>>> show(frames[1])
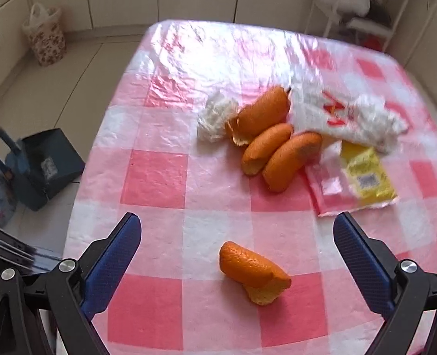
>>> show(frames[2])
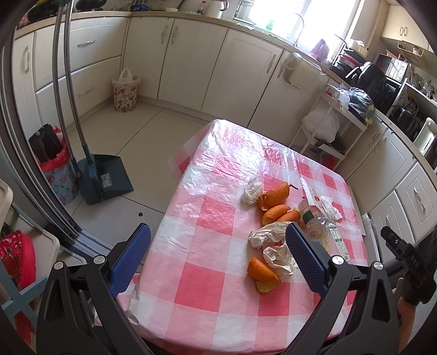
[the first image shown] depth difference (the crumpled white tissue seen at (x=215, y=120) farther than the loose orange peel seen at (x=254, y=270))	7.6 cm
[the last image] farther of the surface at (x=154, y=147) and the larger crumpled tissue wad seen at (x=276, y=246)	the surface at (x=154, y=147)
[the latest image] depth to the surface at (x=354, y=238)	31.3 cm
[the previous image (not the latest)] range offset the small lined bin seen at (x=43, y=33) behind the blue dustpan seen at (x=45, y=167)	11.2 cm
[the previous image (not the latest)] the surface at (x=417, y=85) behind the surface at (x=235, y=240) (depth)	45.8 cm
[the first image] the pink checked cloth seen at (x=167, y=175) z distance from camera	21.0 cm
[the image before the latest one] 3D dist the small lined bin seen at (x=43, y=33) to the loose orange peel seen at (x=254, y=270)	125.3 cm
